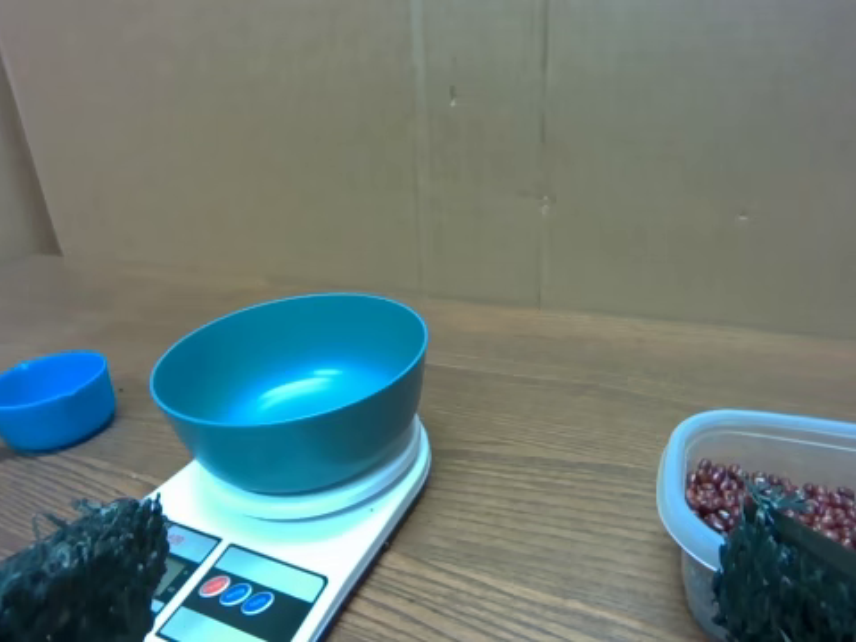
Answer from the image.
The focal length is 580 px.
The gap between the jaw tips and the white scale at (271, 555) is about 10 inches.
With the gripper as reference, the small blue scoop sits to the left.
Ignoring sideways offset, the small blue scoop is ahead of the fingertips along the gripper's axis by 11 inches.
